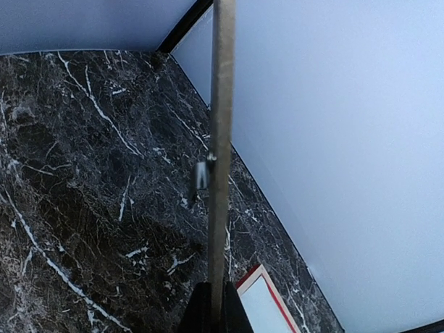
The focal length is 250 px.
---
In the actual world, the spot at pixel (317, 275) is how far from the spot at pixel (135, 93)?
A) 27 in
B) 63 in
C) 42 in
A)
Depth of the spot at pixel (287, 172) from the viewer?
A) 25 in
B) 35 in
A)
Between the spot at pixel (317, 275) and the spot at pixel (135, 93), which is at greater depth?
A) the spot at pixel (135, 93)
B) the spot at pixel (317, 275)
B)
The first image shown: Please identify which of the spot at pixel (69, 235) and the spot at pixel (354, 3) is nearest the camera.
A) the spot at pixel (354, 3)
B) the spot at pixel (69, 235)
B)
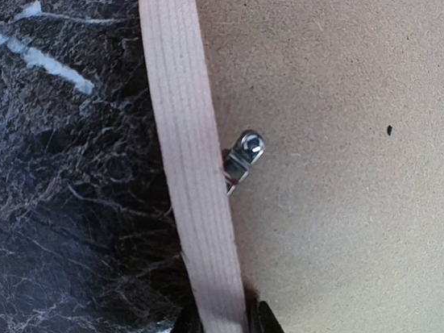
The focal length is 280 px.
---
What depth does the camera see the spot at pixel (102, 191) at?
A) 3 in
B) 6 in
A)
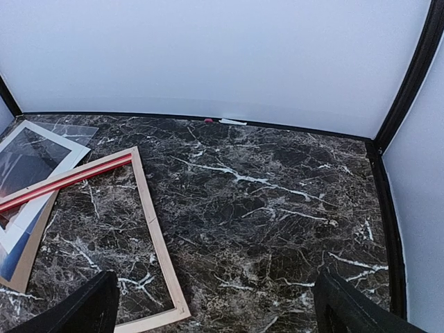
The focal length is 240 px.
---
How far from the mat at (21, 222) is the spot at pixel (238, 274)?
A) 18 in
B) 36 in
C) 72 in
A)
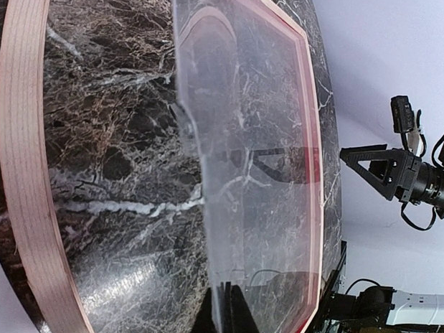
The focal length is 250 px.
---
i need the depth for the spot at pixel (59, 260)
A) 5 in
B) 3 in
B)
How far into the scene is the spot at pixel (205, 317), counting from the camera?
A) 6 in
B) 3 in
B)
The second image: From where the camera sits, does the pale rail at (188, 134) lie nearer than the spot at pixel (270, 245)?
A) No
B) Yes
B)
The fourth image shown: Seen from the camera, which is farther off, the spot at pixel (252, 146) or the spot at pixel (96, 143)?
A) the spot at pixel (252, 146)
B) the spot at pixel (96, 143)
A)
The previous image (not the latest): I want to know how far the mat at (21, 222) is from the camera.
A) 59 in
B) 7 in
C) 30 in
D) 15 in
D)
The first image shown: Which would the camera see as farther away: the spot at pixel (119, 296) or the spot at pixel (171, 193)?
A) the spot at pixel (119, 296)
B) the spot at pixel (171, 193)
B)
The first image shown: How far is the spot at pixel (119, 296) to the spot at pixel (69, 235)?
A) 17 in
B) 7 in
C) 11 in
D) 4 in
D)
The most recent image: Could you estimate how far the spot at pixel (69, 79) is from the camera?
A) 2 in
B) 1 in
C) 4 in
C)
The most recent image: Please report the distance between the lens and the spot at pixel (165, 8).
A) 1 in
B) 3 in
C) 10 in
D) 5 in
D)
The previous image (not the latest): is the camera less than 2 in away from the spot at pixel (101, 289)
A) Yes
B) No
B)
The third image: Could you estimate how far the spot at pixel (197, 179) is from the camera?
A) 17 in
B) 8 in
A)
